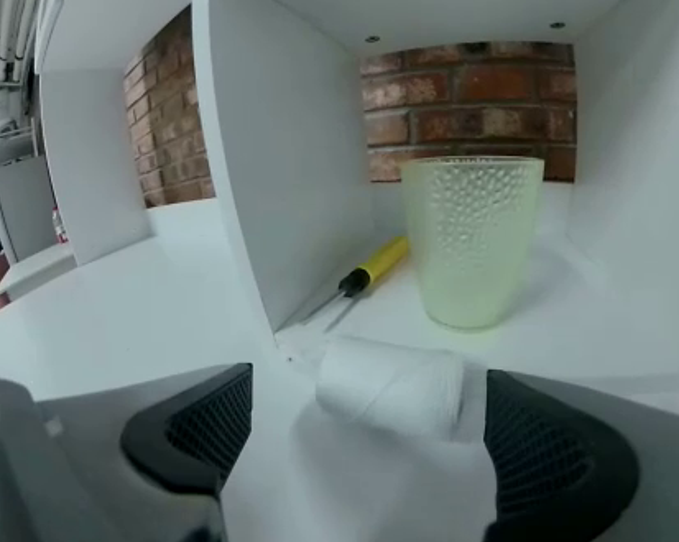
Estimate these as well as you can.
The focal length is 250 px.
- range to the small white roll: 0.09 m
- pixel (x=554, y=240) depth from viewpoint: 0.23 m
- closer to camera (pixel (x=441, y=138) vs pixel (x=591, y=202)): pixel (x=591, y=202)
- lens-to-cup distance: 0.11 m
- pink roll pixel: not in frame
